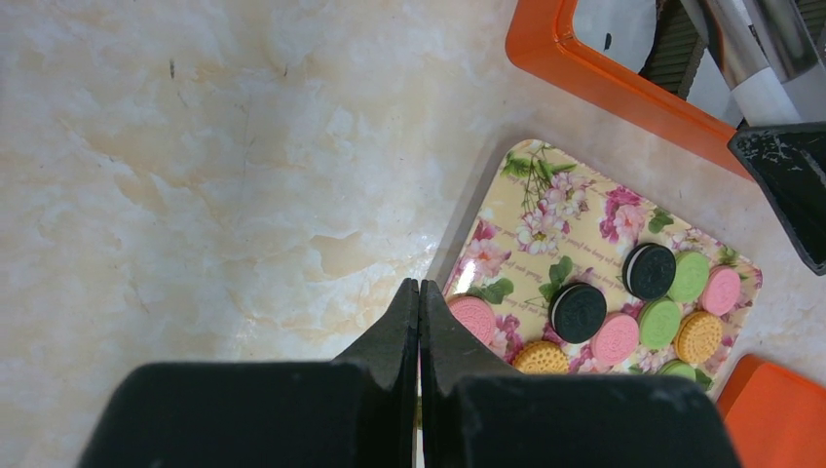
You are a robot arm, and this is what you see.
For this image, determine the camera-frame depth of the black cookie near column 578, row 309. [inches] Approximately 12.3 inches
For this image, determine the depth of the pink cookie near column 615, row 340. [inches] Approximately 13.3 inches
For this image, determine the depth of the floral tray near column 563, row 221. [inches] Approximately 12.2 inches
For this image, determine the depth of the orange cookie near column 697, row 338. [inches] Approximately 14.4 inches
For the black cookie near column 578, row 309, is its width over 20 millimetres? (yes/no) Yes
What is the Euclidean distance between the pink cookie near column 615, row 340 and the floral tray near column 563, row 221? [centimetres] Approximately 11.3 centimetres
